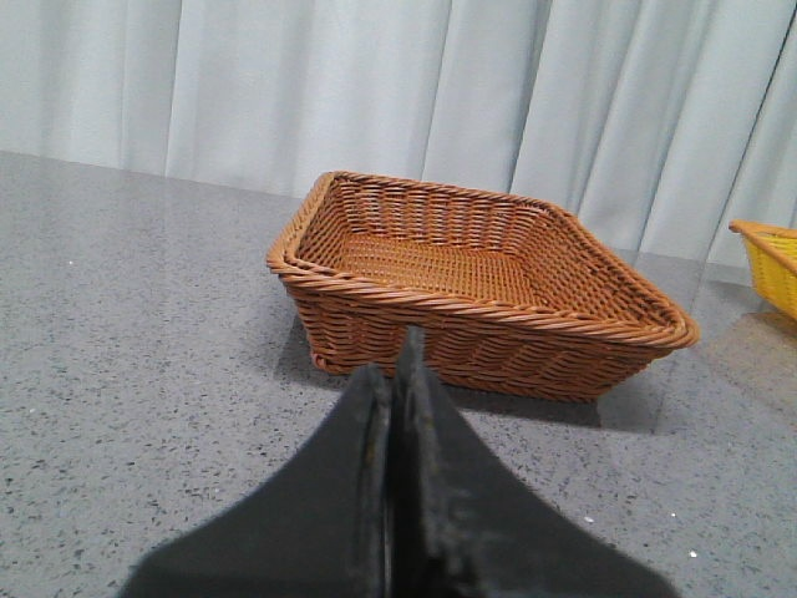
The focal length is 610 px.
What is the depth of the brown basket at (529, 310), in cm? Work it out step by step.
True size ≈ 23.5 cm
Edges: (268, 264), (684, 313)
Apparent size = √((684 − 268)² + (313 − 264)²) = 419 px
Depth = focal length × true size ÷ apparent size = 610 × 23.5 ÷ 419 = 34.2 cm
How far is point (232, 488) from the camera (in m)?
0.25
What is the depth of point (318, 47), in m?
0.72
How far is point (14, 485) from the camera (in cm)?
23.4
